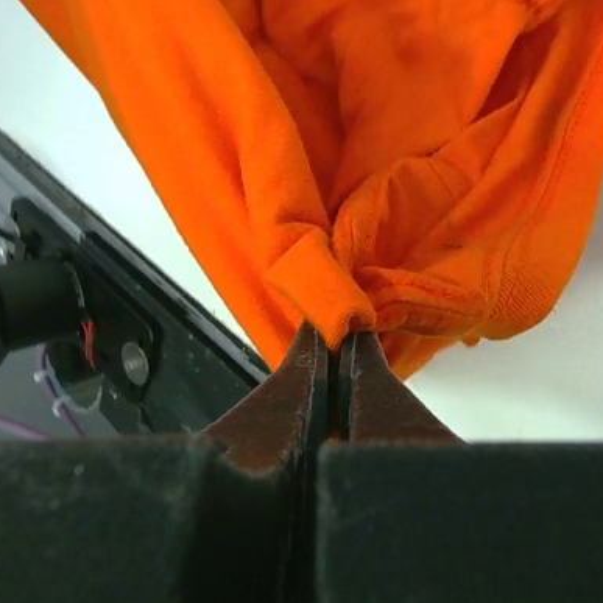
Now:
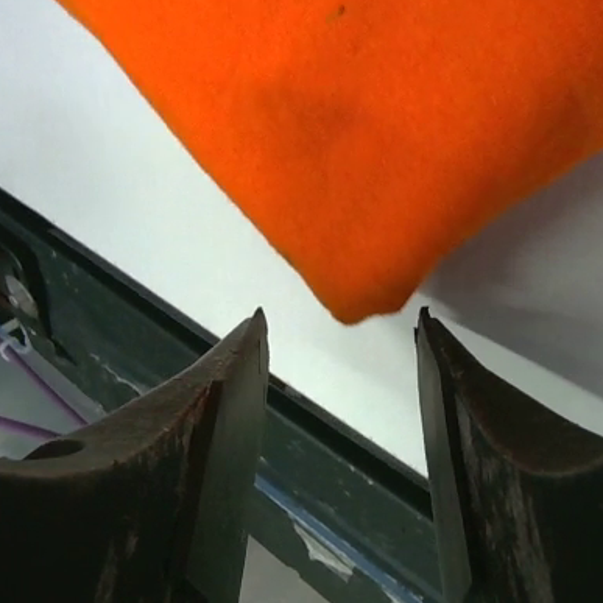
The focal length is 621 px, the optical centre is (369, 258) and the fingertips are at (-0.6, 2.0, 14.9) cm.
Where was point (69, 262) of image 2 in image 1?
[203, 346]
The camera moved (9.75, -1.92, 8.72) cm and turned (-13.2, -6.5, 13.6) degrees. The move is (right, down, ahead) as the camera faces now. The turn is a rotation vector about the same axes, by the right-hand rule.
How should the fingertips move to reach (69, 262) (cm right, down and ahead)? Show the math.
In image 1: (203, 346)
Lens distortion: small
Corrected for the turn = (203, 346) rotated by (13.2, 6.5, -13.6) degrees = (285, 230)
Parallax in x = 285 - 69 = 216 px
Pixels from centre = 285 - 369 = -84 px
Depth = (focal length × move right - pixels from centre × move ahead) / parallax = (621 × 9.75 - (-84) × 8.72) / 216 = (6054.75 - (-732.48)) / 216 = 6787.23 / 216 = 31.4 cm
Right of the camera = (x - centre x) × depth / focal length = (69 - 369) × 31.4 / 621 = -15.2 cm
Down from the camera = (y - centre y) × depth / focal length = (262 - 258) × 31.4 / 621 = 0.2 cm
Offset = (right, down, depth) - fingertips = (-15.2, 0.2, 31.4) - (-0.6, 2.0, 14.9) = (-14.6, -1.8, 16.5) cm
Between the fingers? no
